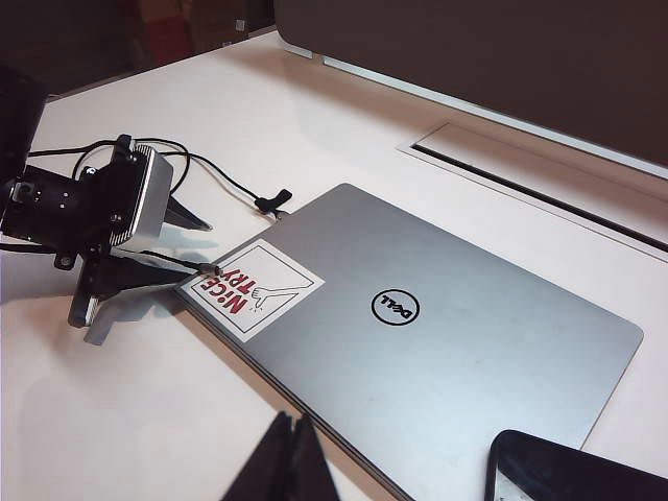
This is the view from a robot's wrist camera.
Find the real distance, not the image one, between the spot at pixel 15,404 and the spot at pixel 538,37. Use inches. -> 25.6
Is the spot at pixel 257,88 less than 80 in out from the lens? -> yes
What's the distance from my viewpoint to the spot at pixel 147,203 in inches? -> 12.7
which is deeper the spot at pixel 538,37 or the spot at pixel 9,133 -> spot at pixel 538,37
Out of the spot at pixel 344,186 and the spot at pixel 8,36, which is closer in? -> spot at pixel 344,186
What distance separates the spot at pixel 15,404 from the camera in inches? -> 13.9
